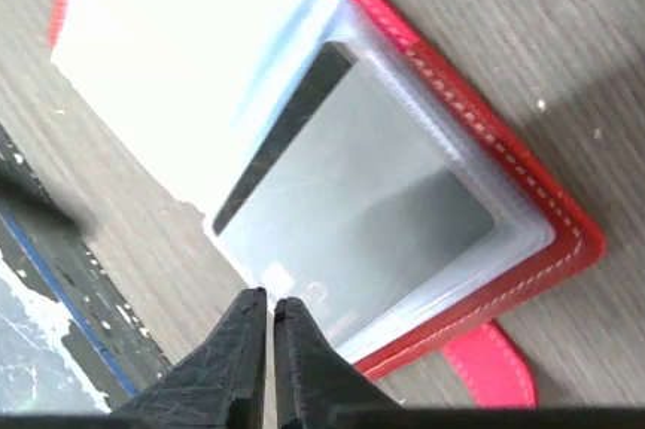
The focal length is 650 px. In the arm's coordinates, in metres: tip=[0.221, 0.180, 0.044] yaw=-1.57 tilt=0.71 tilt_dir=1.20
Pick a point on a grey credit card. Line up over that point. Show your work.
Grey credit card: at (347, 218)
Going straight down, the gripper lands at: (339, 247)
Offset right in the picture ≈ 0.002 m
Offset up in the picture ≈ 0.010 m
Picture right, in the arm's axes = (cos(yaw), sin(yaw)) = (cos(-1.57), sin(-1.57)) = (0.001, -1.000)
Picture up, in the arm's axes = (-sin(yaw), cos(yaw)) = (1.000, 0.001)
Move = offset right × picture right + offset up × picture up = 0.002 × (0.001, -1.000) + 0.010 × (1.000, 0.001) = (0.010, -0.002) m
New position = tip + move = (0.221, 0.180) + (0.010, -0.002) = (0.231, 0.178) m
Distance to move = √(0.010² + (-0.002)²) = 0.010 m
Lined up already (within 0.02 m)? 0.010 < 0.02, so yes
